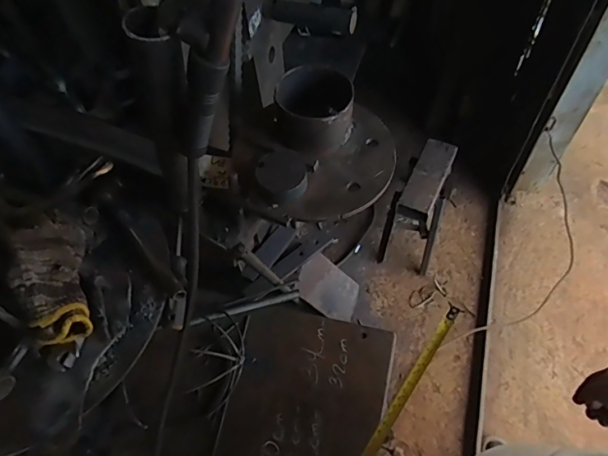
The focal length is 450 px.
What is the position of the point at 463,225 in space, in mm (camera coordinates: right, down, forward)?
(571, -9, 1593)

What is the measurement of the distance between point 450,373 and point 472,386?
74mm

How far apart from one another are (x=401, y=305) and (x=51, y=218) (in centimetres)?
110.7

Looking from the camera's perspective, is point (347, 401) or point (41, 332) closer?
point (41, 332)

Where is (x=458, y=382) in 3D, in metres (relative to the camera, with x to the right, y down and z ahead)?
(0.453, 0.453, 1.302)

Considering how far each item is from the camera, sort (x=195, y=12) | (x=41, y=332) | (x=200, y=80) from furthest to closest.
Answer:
(x=41, y=332)
(x=200, y=80)
(x=195, y=12)

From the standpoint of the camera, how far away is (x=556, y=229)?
1.599 m

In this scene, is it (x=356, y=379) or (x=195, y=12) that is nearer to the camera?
(x=195, y=12)

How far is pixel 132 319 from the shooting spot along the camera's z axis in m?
0.599

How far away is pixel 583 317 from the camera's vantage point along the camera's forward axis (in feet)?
4.759

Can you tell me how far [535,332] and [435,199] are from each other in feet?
1.785

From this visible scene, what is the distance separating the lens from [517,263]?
1528 millimetres

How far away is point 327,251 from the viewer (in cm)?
158.4

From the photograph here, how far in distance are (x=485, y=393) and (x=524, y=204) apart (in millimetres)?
717

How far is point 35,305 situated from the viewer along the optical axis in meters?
0.517

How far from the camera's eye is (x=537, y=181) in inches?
60.62

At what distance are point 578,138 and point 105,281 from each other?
181.5cm

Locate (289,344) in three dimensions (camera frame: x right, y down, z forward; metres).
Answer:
(-0.028, 0.229, 0.873)

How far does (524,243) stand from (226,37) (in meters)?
1.475

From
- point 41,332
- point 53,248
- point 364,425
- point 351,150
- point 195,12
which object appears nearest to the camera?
point 195,12

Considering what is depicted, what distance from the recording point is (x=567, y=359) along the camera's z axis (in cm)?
137.5

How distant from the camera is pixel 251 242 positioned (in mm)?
1249

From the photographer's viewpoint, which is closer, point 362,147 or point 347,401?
point 362,147
